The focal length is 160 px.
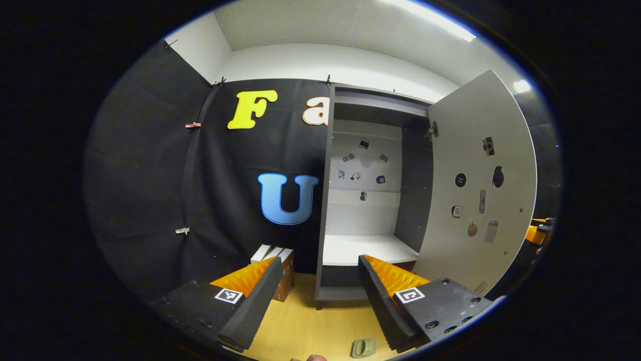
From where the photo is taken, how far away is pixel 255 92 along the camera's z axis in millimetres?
808

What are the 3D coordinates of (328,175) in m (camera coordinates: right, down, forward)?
(0.024, -0.023, 0.431)

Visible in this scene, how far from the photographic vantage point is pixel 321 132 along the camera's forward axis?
853 millimetres

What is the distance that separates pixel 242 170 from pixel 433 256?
97.3cm

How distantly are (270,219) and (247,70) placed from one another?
1.211m

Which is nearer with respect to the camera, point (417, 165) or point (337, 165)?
point (417, 165)

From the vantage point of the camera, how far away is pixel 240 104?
2.603ft

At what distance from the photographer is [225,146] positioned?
78.9 centimetres

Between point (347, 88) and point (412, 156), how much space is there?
42.5cm

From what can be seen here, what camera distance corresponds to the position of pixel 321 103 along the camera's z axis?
85.3cm

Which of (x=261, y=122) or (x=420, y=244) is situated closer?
(x=420, y=244)

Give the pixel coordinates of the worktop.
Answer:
(310,326)

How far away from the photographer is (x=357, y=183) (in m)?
0.739

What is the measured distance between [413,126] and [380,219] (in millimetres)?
530

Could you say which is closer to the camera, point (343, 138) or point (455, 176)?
point (455, 176)

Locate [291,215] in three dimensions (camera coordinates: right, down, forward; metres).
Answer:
(-0.151, 0.199, 0.846)

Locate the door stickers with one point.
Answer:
(481, 200)

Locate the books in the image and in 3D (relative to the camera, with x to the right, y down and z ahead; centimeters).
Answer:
[287,273], at (-13.7, 44.0, 58.3)

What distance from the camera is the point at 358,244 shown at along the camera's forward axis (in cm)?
60.3

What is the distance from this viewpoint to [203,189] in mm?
754
